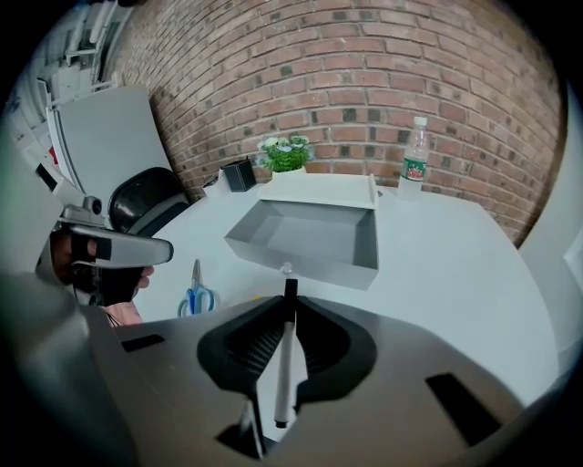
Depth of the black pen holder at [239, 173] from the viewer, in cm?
49.4 centimeters.
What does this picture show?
A gripper reaches over a white table with several everyday objects on it, in front of a brick wall.
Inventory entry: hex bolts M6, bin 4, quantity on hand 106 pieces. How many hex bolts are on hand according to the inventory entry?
The entry lists 106 pieces on hand.
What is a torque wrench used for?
A torque wrench is used to tighten a bolt or nut to a specific torque.
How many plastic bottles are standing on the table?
One bottle
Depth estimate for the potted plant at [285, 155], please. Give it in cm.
37.4 centimeters.
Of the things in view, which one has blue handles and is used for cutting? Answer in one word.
Scissors
